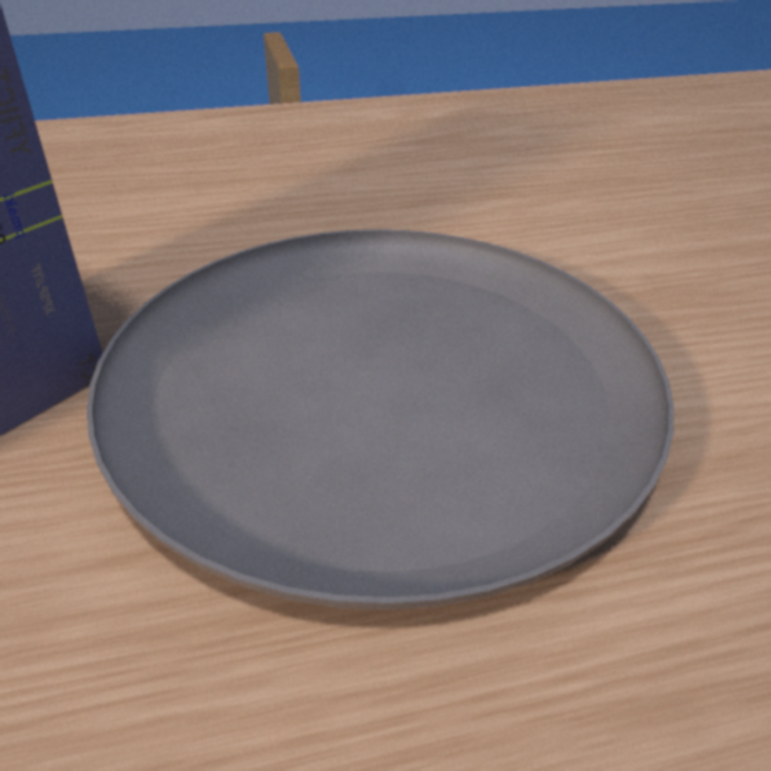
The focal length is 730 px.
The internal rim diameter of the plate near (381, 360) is 22.0 centimetres.
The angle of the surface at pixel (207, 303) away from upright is 69°.
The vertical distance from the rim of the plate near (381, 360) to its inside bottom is 1.3 centimetres.
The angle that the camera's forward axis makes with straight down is 51°.
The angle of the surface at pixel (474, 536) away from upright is 90°.
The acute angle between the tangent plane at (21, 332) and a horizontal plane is 90°.
